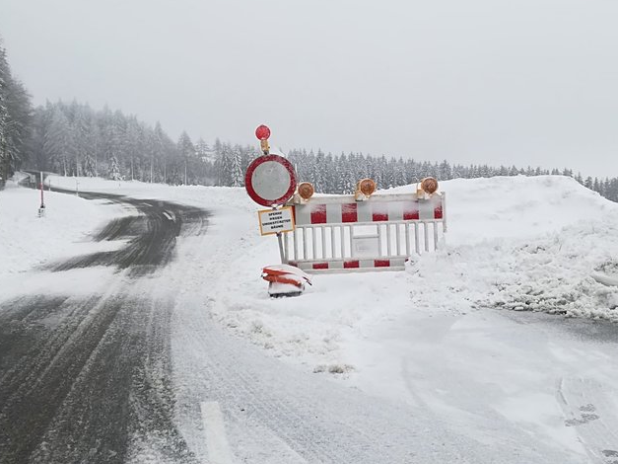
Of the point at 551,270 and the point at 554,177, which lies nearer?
the point at 551,270

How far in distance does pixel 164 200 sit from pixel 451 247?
24488 millimetres

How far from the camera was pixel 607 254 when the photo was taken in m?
5.03

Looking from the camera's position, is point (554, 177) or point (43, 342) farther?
point (554, 177)

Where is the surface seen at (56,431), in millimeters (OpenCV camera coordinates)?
(-1476, 1168, 2561)

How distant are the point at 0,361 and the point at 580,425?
171 inches

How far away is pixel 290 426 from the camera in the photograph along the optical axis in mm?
2576

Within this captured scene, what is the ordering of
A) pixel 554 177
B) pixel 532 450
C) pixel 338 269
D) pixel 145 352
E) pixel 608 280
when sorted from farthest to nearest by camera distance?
1. pixel 554 177
2. pixel 338 269
3. pixel 608 280
4. pixel 145 352
5. pixel 532 450

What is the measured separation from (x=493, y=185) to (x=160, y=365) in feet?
37.1

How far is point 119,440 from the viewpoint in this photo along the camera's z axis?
8.04 ft

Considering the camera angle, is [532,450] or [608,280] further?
[608,280]

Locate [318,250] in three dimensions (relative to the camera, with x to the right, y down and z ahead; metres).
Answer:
(0.21, 0.39, 9.38)

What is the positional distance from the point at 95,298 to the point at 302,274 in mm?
2914

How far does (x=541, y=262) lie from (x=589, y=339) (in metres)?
1.73

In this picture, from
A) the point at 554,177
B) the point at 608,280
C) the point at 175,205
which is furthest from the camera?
the point at 175,205

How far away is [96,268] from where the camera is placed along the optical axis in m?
8.30

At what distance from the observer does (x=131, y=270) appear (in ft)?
26.1

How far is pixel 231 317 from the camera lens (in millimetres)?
4832

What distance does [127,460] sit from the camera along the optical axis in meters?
2.26

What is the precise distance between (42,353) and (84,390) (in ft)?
3.61

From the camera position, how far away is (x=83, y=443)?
2.43 m

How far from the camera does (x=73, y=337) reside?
439 cm

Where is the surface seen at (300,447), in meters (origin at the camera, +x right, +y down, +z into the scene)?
(-0.05, 1.16, 2.35)
